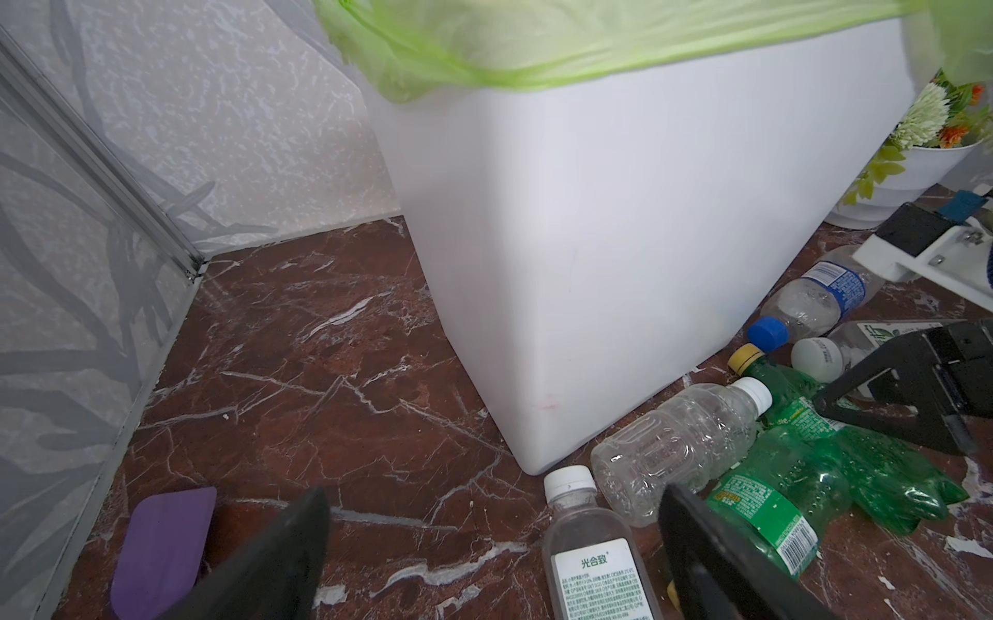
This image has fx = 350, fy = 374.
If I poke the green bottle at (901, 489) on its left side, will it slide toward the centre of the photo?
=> no
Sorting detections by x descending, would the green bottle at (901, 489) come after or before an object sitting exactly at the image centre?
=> before
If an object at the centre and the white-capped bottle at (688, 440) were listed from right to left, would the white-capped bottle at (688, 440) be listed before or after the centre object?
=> before
